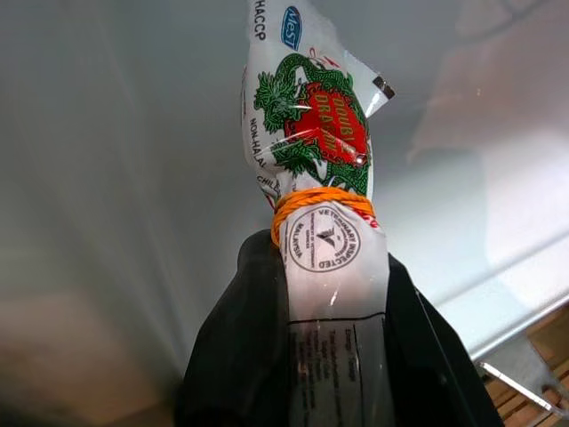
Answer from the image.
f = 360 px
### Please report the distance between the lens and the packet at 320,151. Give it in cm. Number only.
8.2

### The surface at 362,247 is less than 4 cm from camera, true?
no

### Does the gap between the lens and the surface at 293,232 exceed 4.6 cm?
yes

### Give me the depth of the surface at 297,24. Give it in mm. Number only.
95

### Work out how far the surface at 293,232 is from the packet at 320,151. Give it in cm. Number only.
2.2

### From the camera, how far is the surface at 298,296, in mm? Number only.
66

